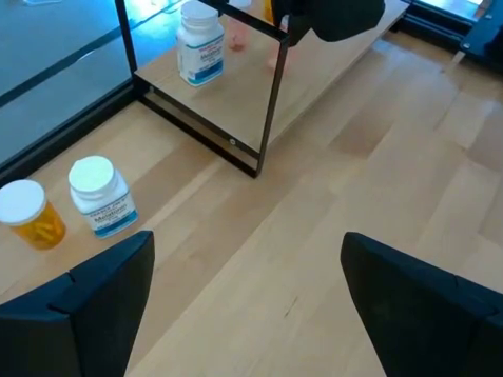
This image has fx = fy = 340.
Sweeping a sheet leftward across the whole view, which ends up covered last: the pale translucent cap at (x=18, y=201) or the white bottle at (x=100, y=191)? The pale translucent cap.
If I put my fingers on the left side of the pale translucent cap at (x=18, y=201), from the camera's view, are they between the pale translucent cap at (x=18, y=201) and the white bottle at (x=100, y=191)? No.
